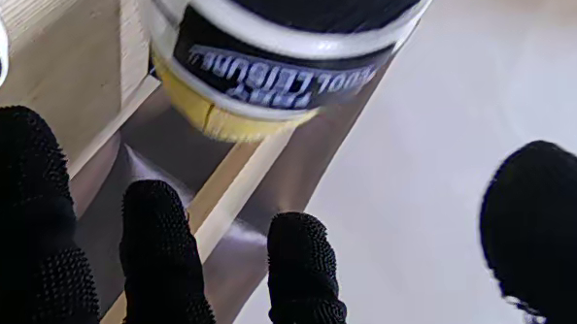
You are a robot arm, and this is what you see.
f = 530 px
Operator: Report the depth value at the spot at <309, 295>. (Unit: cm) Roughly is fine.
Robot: 12 centimetres
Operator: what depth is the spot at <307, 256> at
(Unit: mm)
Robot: 128 millimetres
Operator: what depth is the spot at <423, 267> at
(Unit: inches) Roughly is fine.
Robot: 22 inches
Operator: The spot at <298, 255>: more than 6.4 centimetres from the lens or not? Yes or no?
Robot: yes
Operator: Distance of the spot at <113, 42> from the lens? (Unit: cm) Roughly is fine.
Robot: 43 centimetres
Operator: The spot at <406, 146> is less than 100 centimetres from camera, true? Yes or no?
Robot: yes
